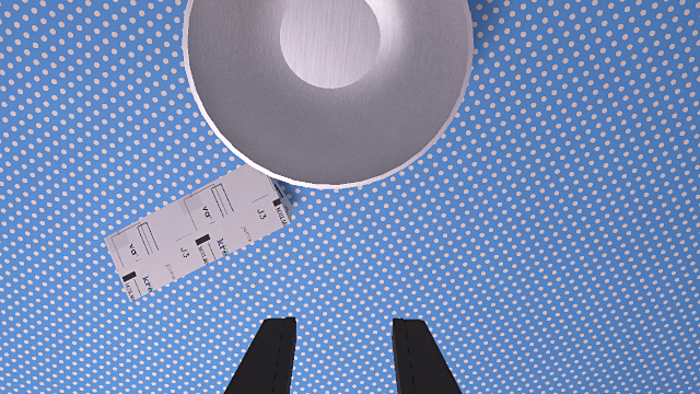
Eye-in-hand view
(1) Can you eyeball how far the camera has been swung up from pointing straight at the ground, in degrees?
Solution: 26°
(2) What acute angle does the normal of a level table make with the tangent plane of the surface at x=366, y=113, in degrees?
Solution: 53°
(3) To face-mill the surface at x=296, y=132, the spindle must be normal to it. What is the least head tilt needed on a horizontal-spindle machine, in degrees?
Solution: 43°
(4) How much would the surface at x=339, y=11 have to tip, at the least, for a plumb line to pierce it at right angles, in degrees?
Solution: 0°
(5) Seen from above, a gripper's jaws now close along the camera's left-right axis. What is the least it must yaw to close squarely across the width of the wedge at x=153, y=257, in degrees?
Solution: 64°
